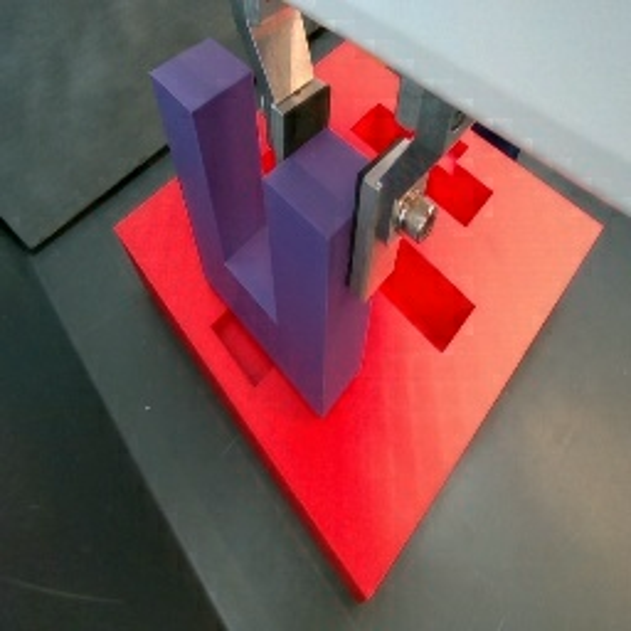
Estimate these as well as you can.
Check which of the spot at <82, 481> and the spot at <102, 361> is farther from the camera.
spot at <102, 361>

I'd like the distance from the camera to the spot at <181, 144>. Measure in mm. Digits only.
172

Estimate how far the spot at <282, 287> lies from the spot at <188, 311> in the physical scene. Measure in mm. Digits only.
93

